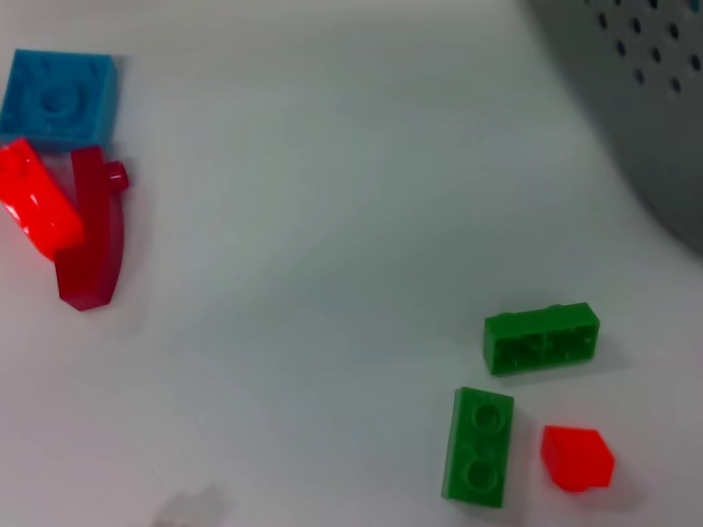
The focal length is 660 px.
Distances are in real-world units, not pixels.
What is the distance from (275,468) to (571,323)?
9.5 cm

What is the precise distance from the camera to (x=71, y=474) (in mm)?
190

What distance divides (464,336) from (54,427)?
0.406 feet

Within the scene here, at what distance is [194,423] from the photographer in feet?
0.643

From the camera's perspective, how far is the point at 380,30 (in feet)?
0.789

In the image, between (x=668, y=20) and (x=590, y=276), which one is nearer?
(x=668, y=20)

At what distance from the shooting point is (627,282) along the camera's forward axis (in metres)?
0.214

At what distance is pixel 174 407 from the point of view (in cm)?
19.7

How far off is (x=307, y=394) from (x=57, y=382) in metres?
0.074

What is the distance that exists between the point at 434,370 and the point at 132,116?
0.132m

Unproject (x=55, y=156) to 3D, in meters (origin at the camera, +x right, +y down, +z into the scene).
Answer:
(-0.098, -0.036, 0.218)

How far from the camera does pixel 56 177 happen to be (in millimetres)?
213

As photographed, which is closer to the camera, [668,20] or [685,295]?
[668,20]

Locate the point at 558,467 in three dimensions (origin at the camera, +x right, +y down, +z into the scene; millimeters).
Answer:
(55, 55, 186)

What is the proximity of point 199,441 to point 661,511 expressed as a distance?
0.134 m

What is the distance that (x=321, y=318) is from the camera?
0.208 meters

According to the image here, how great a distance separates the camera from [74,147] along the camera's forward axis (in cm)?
21.4

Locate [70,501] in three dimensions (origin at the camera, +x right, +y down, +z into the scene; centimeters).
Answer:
(-8.0, 6.6, 18.8)

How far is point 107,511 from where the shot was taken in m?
0.188

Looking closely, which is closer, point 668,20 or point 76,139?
point 668,20

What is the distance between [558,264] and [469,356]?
0.043 meters
